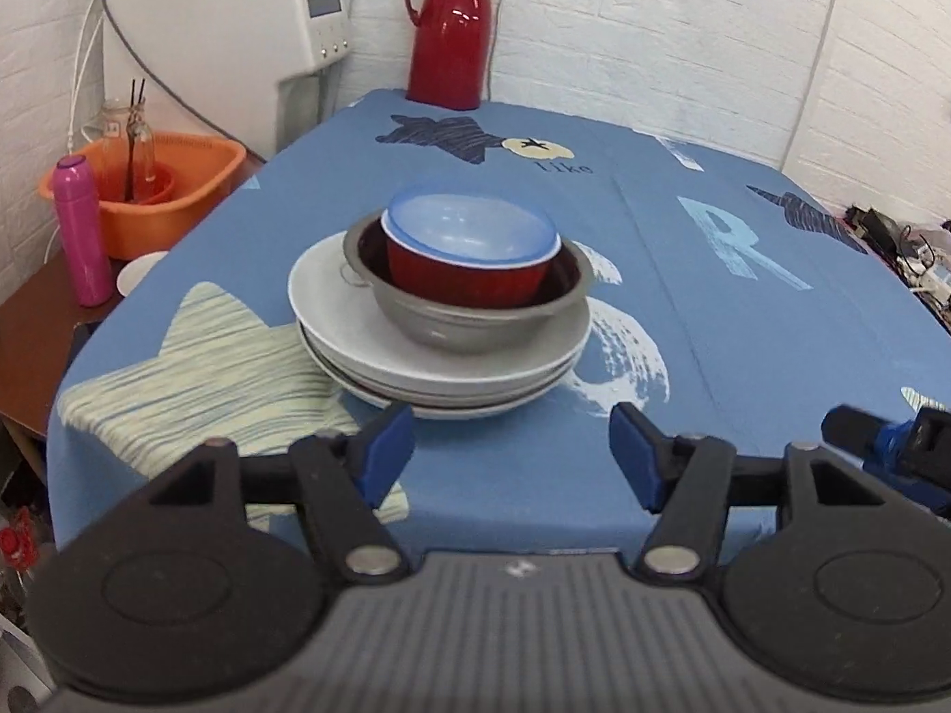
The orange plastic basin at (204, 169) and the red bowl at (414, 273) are 69.9cm apart.
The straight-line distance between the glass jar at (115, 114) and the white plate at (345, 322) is 63.3cm.
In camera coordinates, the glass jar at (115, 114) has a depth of 53.6cm.
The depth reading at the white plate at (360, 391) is 24.1cm.
